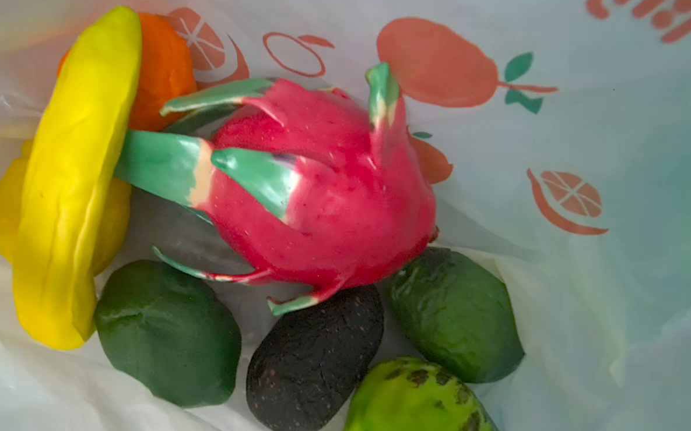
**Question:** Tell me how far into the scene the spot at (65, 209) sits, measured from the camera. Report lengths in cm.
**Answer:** 13.8 cm

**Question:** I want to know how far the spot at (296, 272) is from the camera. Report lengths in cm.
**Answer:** 17.6 cm

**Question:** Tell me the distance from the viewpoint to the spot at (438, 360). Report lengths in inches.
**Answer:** 8.3 in

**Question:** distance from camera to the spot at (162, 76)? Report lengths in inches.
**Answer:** 7.1 in

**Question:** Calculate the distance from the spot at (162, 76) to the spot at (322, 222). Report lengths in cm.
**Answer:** 10.3 cm

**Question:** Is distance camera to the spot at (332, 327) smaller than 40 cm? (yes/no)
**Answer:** yes

